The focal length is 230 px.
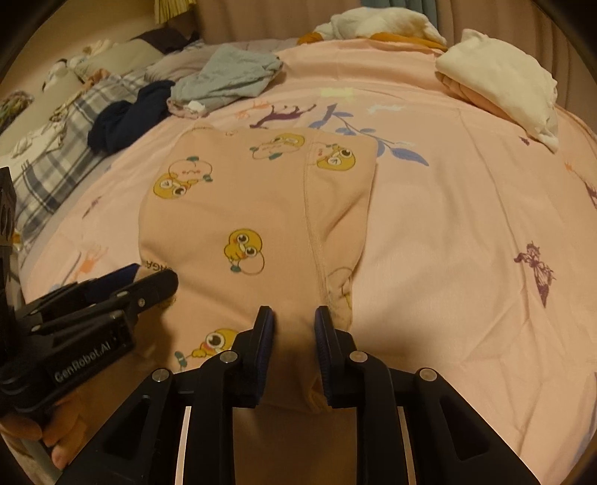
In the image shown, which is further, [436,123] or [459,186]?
[436,123]

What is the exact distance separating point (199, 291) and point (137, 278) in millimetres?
47

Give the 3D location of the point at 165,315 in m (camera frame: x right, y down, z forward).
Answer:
(-0.073, 0.033, 0.110)

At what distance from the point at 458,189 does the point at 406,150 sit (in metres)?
0.064

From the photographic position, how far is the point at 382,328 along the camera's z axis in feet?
0.363

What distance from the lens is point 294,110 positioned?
28.1 cm

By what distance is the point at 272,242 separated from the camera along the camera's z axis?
0.422 ft

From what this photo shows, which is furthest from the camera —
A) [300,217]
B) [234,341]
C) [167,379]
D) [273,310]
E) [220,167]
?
[220,167]

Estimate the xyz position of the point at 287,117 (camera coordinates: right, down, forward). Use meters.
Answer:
(-0.012, -0.187, 0.269)

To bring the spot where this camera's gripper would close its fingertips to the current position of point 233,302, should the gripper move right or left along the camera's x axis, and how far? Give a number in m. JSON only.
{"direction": "left", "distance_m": 0.033}

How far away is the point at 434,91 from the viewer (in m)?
0.301

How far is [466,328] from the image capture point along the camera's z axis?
95 millimetres

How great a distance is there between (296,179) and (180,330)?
12.1 centimetres

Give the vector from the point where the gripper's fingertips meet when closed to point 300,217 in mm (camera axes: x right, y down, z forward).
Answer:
(1, -60, 6)

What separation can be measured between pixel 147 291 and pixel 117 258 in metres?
0.101

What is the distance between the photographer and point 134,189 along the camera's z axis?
9.16 inches

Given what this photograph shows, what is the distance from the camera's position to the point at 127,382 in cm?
9.3

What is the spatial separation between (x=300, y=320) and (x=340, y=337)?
2.6cm

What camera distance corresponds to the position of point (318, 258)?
122 millimetres

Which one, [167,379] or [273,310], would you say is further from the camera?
[273,310]

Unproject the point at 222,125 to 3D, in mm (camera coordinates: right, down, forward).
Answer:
(-114, -199, 298)

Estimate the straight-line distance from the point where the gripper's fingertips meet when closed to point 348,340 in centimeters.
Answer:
4.8

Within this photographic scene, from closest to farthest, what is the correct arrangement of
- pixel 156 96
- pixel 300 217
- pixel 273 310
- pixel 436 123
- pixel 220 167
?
1. pixel 273 310
2. pixel 300 217
3. pixel 220 167
4. pixel 436 123
5. pixel 156 96

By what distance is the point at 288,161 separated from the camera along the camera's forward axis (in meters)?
0.169

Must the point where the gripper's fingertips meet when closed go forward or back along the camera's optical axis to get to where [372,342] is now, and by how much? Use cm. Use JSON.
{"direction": "back", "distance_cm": 2.1}

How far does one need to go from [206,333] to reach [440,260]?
137 mm
